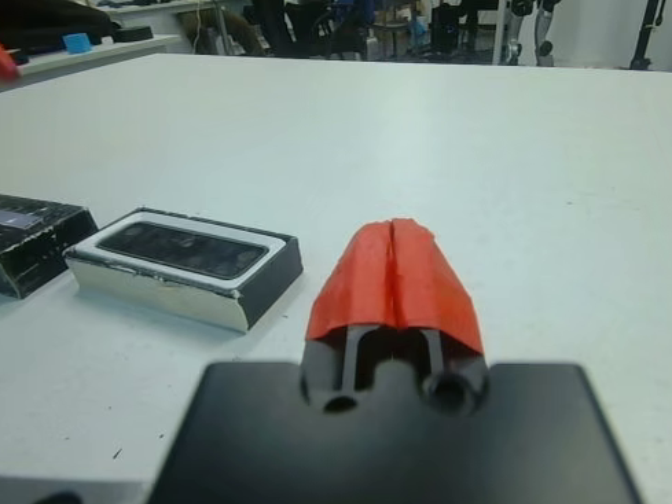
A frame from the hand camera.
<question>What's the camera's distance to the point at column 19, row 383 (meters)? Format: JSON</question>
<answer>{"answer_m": 0.175}</answer>
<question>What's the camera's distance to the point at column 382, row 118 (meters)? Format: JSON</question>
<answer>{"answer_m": 0.426}</answer>
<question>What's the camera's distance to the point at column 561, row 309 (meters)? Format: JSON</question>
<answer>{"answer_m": 0.171}</answer>
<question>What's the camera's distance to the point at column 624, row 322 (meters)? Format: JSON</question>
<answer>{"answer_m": 0.160}</answer>
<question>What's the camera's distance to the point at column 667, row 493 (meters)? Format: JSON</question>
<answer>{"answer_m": 0.105}</answer>
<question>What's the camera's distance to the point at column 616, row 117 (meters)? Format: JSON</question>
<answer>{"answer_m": 0.370}</answer>
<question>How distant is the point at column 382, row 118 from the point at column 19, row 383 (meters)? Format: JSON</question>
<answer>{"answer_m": 0.359}</answer>
